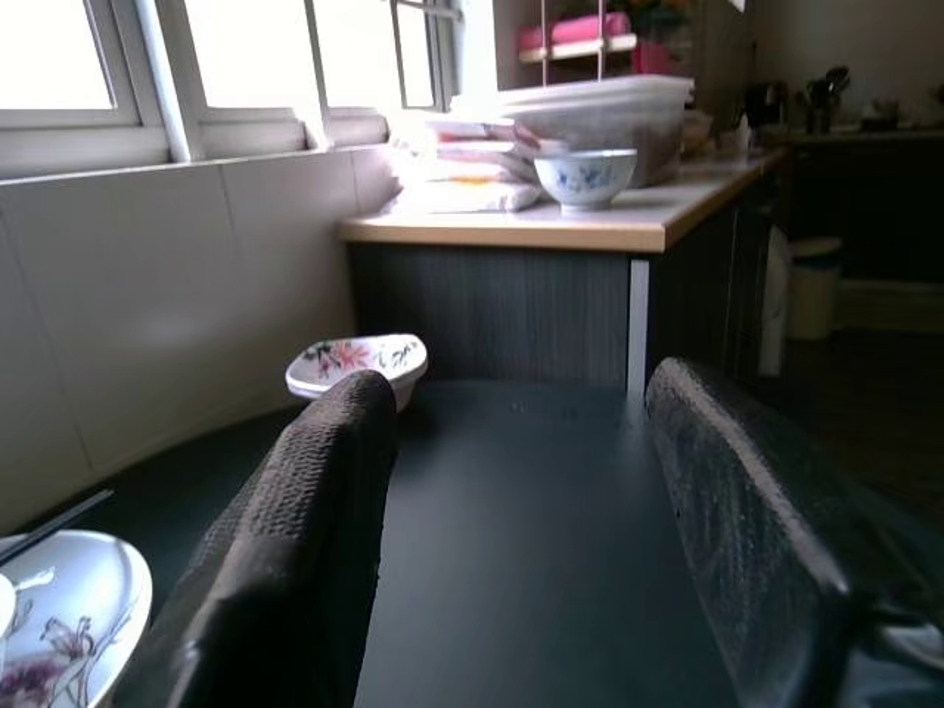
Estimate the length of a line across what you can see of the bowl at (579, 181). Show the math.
Physical size ≈ 9.7 cm
Edge pixels: (542, 184), (630, 178)
Apparent size = sqrt((630 - 542)^2 + (184 - 178)^2) = 88 px
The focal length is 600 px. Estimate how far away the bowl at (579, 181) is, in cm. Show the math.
Distance = focal length * physical size / apparent size = 600 * 9.7 / 88 = 66.1 cm
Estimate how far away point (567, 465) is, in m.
0.487
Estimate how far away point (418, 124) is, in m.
0.797
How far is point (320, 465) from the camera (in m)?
0.068
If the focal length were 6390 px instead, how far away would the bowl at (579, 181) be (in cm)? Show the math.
Distance = focal length * physical size / apparent size = 6390 * 9.7 / 88 = 704.4 cm
